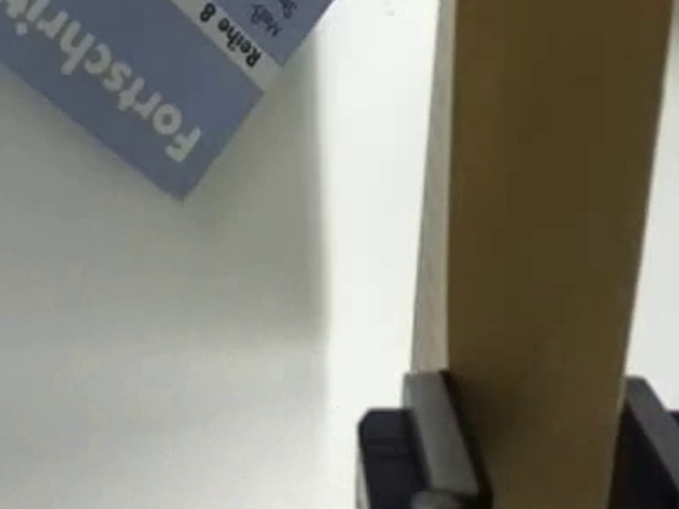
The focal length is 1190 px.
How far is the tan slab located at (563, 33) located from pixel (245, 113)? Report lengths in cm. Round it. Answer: 14 centimetres.
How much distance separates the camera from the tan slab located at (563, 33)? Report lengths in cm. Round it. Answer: 13 centimetres.
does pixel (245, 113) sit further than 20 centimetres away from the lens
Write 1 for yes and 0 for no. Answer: 1
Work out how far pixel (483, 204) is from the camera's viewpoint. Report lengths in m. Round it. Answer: 0.14 metres.
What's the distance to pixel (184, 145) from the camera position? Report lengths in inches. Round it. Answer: 10 inches.
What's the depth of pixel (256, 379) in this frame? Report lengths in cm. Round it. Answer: 30 centimetres.
